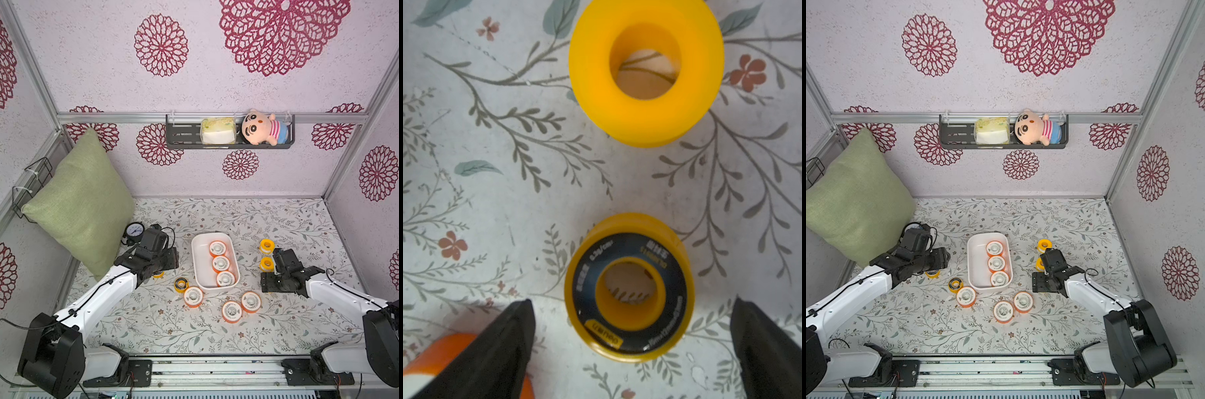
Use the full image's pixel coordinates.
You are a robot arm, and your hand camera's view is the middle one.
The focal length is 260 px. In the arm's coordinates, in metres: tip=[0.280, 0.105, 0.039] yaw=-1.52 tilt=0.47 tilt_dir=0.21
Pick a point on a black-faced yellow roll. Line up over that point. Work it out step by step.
Black-faced yellow roll: at (584, 284)
Spot straight below the gripper: (637, 283)
Offset right in the image ≈ -0.021 m
Offset up in the image ≈ 0.006 m
Image right, in the arm's axes = (cos(yaw), sin(yaw)) = (cos(-1.52), sin(-1.52)) = (0.051, -0.999)
Image up, in the arm's axes = (-sin(yaw), cos(yaw)) = (0.999, 0.051)
Move = offset right · image right + offset up · image up = -0.021 · (0.051, -0.999) + 0.006 · (0.999, 0.051) = (0.005, 0.021) m
Target = tip + move = (0.280, 0.105) + (0.005, 0.021) = (0.285, 0.126) m
Length of the move = √(0.005² + 0.021²) = 0.022 m
Lined up before moving (within 0.02 m)? 0.022 ≥ 0.02, so no
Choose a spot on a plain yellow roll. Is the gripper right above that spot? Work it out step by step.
Plain yellow roll: at (588, 60)
Spot straight below the gripper: (637, 283)
Offset right in the image ≈ -0.018 m
Offset up in the image ≈ 0.089 m
Image right, in the arm's axes = (cos(yaw), sin(yaw)) = (cos(-1.52), sin(-1.52)) = (0.051, -0.999)
Image up, in the arm's axes = (-sin(yaw), cos(yaw)) = (0.999, 0.051)
Move = offset right · image right + offset up · image up = -0.018 · (0.051, -0.999) + 0.089 · (0.999, 0.051) = (0.088, 0.023) m
Target = tip + move = (0.280, 0.105) + (0.088, 0.023) = (0.368, 0.128) m
Length of the move = √(0.088² + 0.023²) = 0.091 m
Lined up (within 0.02 m)? 0.091 ≥ 0.02, so no
